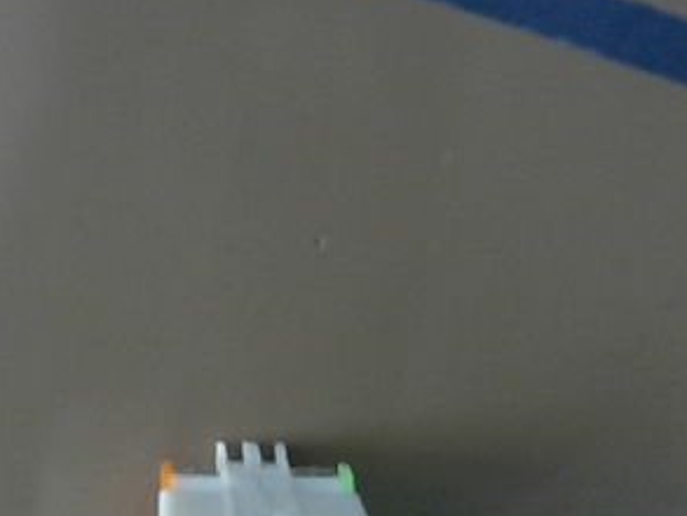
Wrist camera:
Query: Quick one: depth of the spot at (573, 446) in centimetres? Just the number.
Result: 18.9
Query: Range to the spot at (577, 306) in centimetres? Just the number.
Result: 18.4
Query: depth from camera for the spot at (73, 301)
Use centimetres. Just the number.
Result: 16.9
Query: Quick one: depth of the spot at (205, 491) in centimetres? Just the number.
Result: 16.2
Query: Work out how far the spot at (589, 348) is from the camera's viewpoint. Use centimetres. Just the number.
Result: 18.6
